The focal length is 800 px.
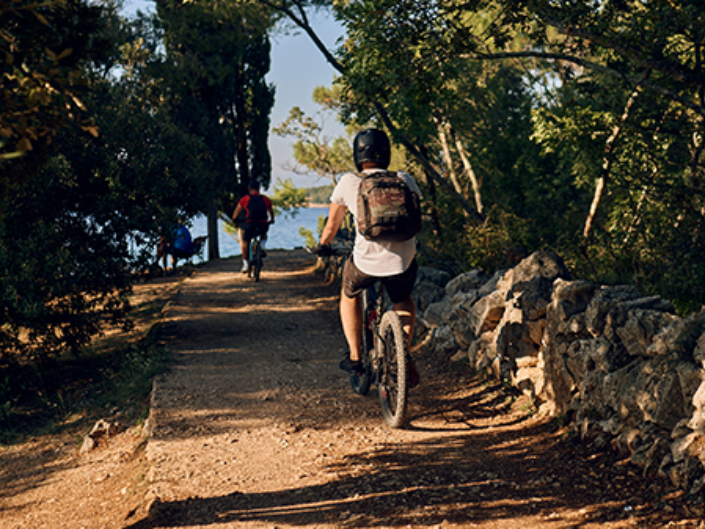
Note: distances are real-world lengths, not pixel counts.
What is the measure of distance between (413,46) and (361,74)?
0.55 meters

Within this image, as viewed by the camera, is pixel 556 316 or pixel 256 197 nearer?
pixel 556 316

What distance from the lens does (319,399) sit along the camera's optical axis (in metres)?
7.27

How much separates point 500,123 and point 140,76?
13.5 meters

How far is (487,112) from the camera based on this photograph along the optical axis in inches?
567

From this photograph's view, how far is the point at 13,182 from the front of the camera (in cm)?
494

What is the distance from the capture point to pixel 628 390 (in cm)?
510

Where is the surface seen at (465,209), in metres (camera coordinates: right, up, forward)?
(1.72, 0.84, 12.11)

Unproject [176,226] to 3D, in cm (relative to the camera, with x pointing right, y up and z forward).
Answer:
(-224, 49, 1068)

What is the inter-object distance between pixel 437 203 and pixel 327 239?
7.97 m

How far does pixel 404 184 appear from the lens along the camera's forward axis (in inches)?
223

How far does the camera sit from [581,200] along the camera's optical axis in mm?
11810

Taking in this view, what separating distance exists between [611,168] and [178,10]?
48.2 feet

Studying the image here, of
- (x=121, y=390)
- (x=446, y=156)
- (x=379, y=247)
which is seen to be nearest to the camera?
(x=379, y=247)

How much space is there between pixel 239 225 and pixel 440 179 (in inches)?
183

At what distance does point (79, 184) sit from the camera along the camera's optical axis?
10097mm

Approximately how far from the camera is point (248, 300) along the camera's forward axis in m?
14.0

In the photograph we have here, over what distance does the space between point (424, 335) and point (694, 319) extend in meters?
5.01

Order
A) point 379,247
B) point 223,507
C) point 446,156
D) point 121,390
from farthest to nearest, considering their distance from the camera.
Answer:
1. point 446,156
2. point 121,390
3. point 379,247
4. point 223,507

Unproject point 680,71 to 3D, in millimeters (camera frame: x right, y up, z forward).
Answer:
(2581, 1526, 6077)

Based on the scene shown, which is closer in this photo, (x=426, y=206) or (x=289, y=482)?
(x=289, y=482)

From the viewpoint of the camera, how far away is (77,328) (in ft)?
33.7

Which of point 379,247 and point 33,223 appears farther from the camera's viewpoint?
point 33,223
